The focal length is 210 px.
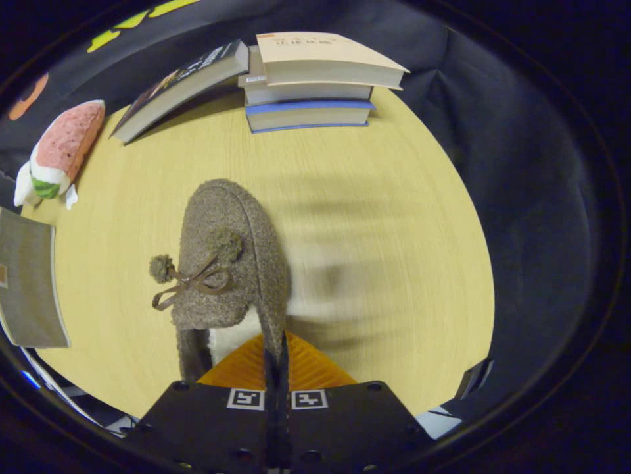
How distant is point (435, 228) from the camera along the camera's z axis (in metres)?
0.222

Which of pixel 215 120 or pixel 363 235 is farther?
pixel 215 120

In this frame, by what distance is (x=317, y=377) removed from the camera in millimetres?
82

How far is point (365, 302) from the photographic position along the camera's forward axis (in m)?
0.189

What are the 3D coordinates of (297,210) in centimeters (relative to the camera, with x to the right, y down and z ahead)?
(-1.8, -3.0, 21.3)

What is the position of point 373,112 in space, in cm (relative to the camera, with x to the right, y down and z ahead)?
(10.3, -22.8, 27.7)

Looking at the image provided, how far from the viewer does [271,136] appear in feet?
0.795

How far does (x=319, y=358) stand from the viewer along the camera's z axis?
0.103 m

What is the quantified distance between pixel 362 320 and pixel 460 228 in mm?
182

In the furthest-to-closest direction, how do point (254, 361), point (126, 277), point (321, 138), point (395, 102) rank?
point (395, 102) > point (321, 138) > point (126, 277) > point (254, 361)

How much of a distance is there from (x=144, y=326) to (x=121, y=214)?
17.4 centimetres

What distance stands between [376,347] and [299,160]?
24.4cm

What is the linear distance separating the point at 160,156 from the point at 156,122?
0.124 m

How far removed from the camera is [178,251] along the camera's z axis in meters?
0.190

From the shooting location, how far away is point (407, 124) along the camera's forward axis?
0.278m

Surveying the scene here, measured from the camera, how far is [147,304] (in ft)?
0.546

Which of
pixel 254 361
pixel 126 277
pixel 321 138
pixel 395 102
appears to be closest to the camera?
pixel 254 361

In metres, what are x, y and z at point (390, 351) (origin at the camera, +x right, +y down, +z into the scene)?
(0.078, 0.126, 0.170)

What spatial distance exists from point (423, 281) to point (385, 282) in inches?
1.83

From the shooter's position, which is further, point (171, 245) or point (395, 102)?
point (395, 102)

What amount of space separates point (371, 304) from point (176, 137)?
363 mm

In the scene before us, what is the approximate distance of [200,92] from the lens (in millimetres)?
193

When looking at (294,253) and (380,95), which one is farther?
(380,95)
